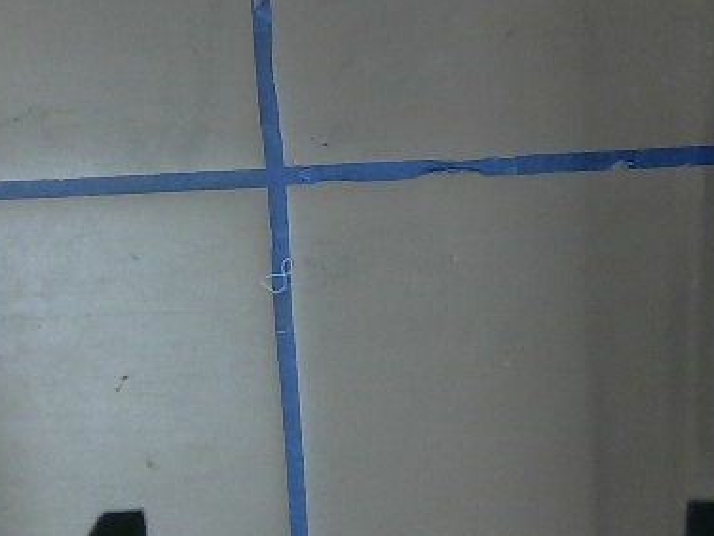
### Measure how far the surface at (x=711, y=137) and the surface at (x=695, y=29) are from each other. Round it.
2 inches

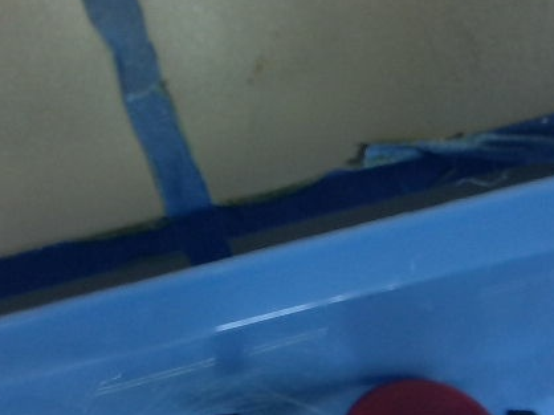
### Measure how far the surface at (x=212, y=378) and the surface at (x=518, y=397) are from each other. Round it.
3 inches

